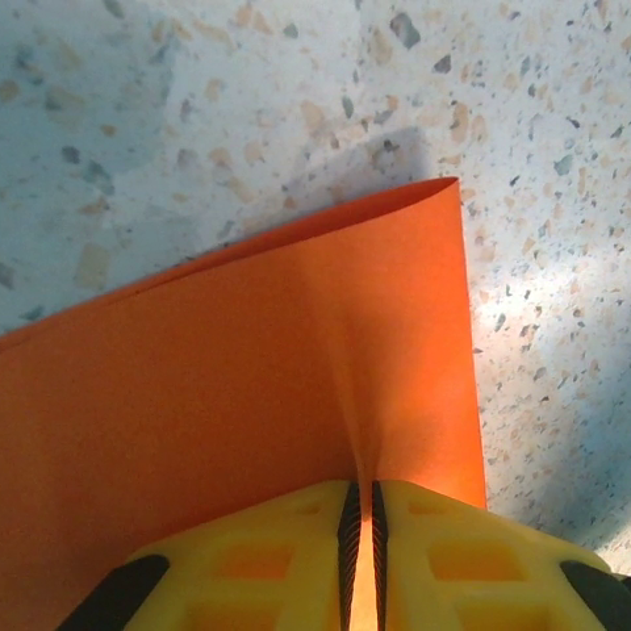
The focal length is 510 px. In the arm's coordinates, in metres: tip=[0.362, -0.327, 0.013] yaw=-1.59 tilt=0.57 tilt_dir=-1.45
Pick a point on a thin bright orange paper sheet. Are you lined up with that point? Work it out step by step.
Thin bright orange paper sheet: at (299, 358)
Where the gripper would land: (363, 502)
Offset right in the picture ≈ -0.011 m
Offset up in the picture ≈ 0.033 m
Picture right, in the arm's axes = (cos(yaw), sin(yaw)) = (cos(-1.59), sin(-1.59)) = (-0.019, -1.000)
Picture up, in the arm's axes = (-sin(yaw), cos(yaw)) = (1.000, -0.019)
Move = offset right × picture right + offset up × picture up = -0.011 × (-0.019, -1.000) + 0.033 × (1.000, -0.019) = (0.033, 0.010) m
Target = tip + move = (0.362, -0.327) + (0.033, 0.010) = (0.395, -0.317) m
Length of the move = √(0.033² + 0.010²) = 0.034 m
Lined up (within 0.02 m)? 0.034 ≥ 0.02, so no
